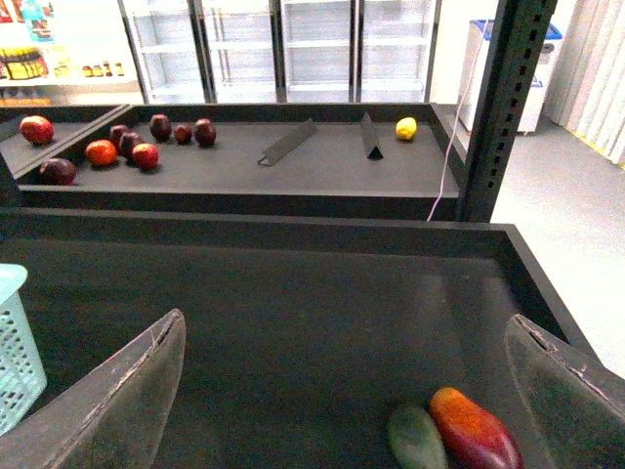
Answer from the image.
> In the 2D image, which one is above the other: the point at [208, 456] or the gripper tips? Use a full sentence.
The gripper tips appear above the point at [208, 456] in the 2D image.
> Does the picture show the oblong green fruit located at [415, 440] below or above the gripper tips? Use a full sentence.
The oblong green fruit located at [415, 440] appears below the gripper tips in the picture.
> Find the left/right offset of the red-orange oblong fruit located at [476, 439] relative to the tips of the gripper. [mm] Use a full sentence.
To be in line with the red-orange oblong fruit located at [476, 439], the fingertips should slide 178mm to the right.
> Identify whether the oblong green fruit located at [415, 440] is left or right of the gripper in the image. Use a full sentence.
Horizontally, the oblong green fruit located at [415, 440] is offset from the gripper to the right.
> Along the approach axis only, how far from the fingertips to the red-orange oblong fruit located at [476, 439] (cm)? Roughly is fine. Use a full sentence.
Looking down the gripper's axis, the fingertips are behind the red-orange oblong fruit located at [476, 439] by 19cm.
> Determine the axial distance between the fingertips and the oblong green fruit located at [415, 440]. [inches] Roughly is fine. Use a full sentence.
In the gripper's forward direction, the gap from the tips to the oblong green fruit located at [415, 440] measures 8in.
